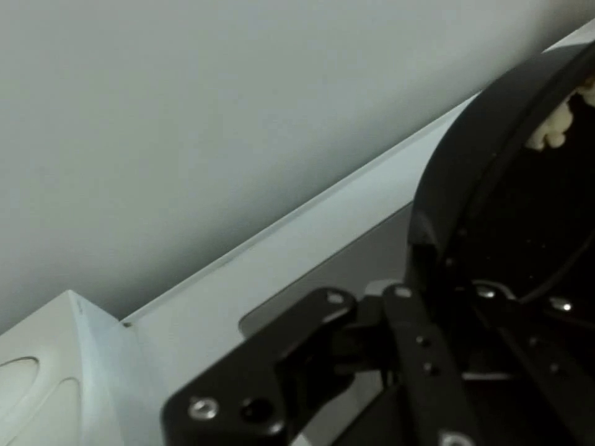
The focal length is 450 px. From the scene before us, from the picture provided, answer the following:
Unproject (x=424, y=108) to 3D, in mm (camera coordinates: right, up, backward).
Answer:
(78, 71, -275)

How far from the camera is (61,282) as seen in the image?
218 mm

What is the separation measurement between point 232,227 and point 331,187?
2.29 inches

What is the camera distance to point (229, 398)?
8.8 centimetres

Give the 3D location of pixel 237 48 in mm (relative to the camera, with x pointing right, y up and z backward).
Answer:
(-24, 73, -193)

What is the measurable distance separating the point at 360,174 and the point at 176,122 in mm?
99

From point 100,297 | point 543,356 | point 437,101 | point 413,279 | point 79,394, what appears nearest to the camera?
point 543,356

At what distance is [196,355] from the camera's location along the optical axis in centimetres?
20.3

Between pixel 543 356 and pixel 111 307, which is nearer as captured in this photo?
pixel 543 356

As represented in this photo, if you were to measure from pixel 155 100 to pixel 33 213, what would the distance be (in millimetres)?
66

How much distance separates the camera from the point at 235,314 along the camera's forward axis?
0.210 metres

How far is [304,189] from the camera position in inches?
10.32

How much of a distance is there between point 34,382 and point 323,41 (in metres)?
0.181

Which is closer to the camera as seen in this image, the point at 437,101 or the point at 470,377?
the point at 470,377

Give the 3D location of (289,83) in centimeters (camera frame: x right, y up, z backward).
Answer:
(-0.3, 6.5, -21.5)

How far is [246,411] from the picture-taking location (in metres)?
0.087

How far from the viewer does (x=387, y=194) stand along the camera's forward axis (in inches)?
9.15

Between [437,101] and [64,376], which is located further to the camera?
[437,101]

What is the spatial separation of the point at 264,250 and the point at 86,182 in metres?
0.083

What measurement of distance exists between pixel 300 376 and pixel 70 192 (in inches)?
5.54

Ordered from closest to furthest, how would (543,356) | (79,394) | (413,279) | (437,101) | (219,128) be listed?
(543,356), (413,279), (79,394), (219,128), (437,101)

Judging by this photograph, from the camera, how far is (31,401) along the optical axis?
6.65 inches

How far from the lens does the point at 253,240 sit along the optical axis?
23.6cm
